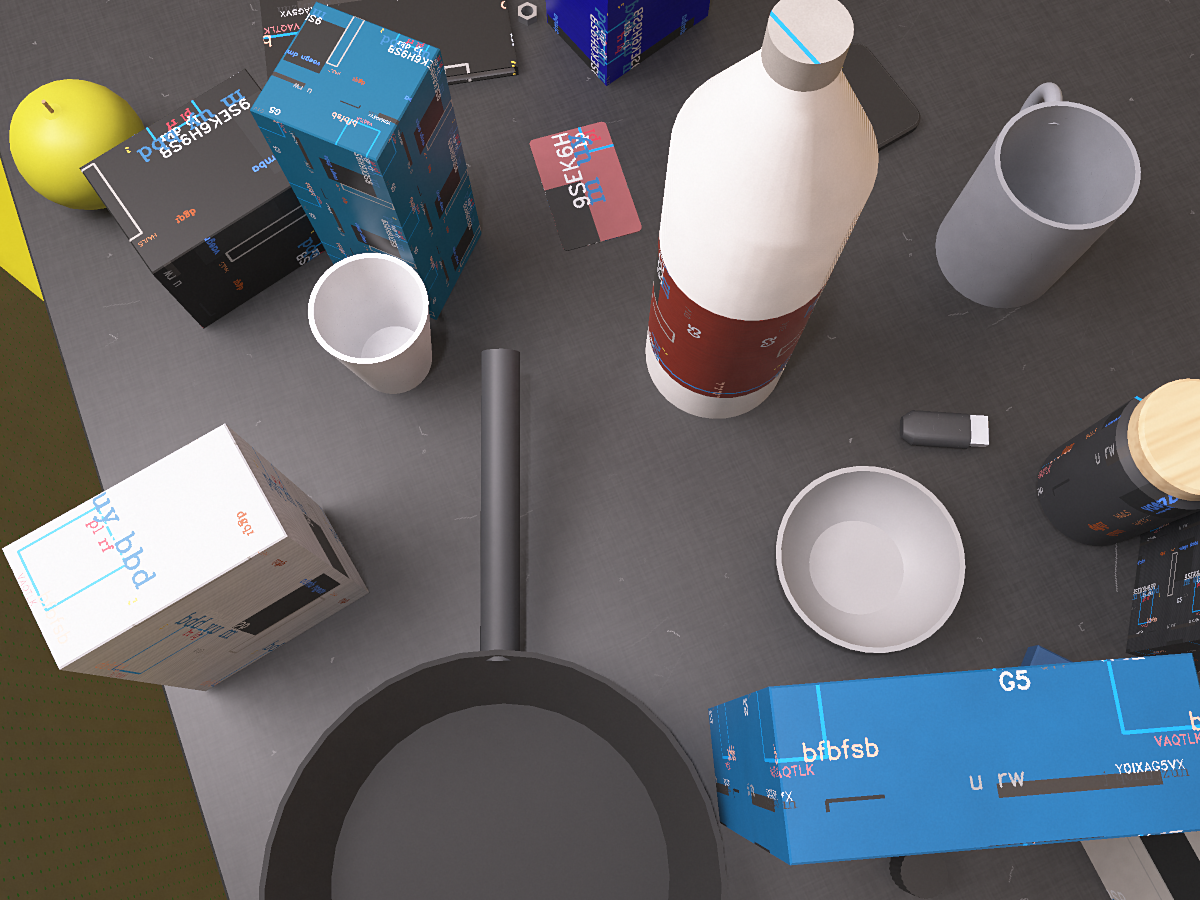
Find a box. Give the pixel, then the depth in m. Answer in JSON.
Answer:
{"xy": [185, 569], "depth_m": 0.450}

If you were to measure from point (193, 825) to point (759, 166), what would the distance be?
1241 mm

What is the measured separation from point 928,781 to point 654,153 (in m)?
0.46

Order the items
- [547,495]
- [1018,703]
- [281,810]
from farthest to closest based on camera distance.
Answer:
[547,495] → [281,810] → [1018,703]

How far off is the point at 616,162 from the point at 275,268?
23.4 cm

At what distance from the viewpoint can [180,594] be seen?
447 mm

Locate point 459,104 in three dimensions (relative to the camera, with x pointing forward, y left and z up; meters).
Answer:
(0.712, 0.096, 0.236)

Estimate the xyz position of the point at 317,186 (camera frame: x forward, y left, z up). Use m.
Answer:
(0.545, 0.148, 0.138)

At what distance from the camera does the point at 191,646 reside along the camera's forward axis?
0.51 metres

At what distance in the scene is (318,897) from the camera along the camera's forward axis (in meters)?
0.56

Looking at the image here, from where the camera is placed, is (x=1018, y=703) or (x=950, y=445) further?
(x=950, y=445)

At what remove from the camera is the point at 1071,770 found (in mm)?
379

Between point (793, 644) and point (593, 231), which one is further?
point (593, 231)

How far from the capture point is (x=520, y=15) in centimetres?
72.4

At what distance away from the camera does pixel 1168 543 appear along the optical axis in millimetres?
593

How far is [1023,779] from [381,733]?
1.126 feet

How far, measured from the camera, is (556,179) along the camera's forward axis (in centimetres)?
69.5

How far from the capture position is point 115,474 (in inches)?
25.17
